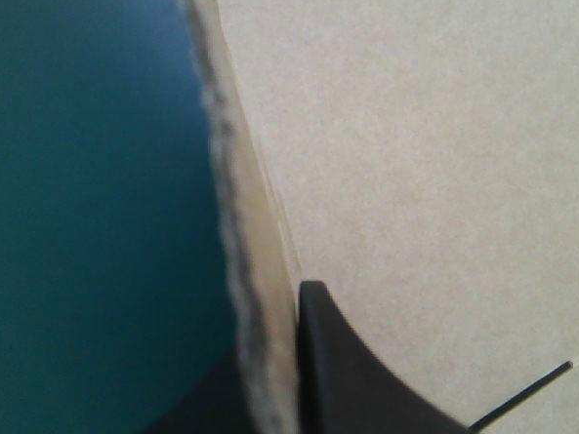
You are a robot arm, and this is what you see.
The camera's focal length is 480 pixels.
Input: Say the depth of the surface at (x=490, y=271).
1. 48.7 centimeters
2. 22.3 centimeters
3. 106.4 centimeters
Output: 2. 22.3 centimeters
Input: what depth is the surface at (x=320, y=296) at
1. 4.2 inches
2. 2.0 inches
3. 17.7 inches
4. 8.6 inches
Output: 1. 4.2 inches
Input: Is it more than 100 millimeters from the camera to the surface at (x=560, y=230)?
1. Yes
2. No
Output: 1. Yes
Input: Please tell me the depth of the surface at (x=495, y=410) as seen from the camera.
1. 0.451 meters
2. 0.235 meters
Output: 2. 0.235 meters
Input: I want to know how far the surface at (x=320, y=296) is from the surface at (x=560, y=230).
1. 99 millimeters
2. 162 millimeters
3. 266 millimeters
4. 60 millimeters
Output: 2. 162 millimeters
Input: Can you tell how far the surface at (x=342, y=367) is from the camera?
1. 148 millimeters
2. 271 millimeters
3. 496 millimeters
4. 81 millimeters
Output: 4. 81 millimeters
